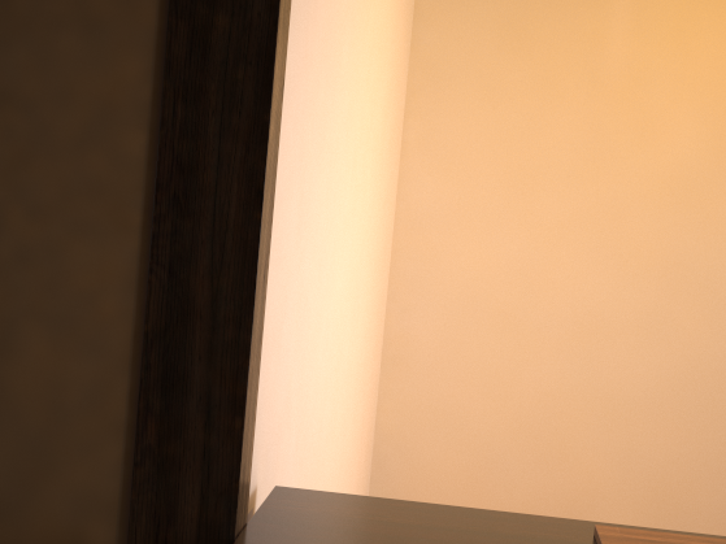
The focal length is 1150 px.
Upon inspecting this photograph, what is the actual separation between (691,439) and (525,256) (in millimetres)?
1153

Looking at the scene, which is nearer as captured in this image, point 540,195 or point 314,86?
point 314,86

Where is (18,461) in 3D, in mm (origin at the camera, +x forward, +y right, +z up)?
(1969, -587, -324)

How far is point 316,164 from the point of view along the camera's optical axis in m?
2.69

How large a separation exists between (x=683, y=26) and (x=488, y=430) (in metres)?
2.07

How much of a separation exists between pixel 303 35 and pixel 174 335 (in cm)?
74

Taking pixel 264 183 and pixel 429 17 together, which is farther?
pixel 429 17

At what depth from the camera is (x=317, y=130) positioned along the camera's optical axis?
2662mm

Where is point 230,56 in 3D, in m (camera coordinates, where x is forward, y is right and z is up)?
(1.88, -0.22, 0.35)

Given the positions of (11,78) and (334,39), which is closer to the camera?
(11,78)

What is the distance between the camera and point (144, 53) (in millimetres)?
1912

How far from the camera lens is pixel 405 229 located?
213 inches

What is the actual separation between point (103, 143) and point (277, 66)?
32 cm

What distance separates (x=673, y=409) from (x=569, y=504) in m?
0.66

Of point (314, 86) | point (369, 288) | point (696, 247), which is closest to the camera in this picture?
point (314, 86)

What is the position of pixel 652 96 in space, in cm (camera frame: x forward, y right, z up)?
(528, 133, 80)

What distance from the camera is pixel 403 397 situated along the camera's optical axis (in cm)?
546

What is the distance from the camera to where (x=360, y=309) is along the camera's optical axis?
164 inches

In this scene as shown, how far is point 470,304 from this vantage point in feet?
17.7

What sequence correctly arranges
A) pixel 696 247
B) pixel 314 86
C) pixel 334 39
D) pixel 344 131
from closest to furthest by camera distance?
pixel 314 86, pixel 334 39, pixel 344 131, pixel 696 247

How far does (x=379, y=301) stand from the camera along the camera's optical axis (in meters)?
5.03

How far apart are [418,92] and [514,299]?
106 centimetres

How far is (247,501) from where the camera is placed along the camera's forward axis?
2.01 m
